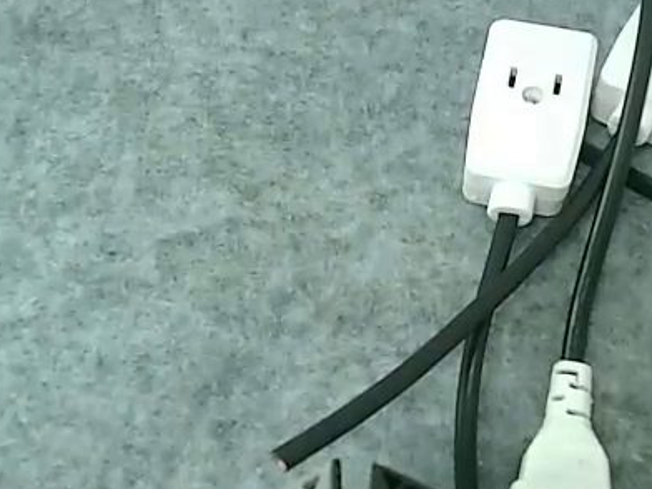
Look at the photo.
### Is the white plug seen at column 538, row 69 small enough across to fit a 2.1in opening? Answer in JSON.
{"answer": true}

### camera to the white plug seen at column 538, row 69 distance pls
(in inches) Answer in JSON.
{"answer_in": 6.7}

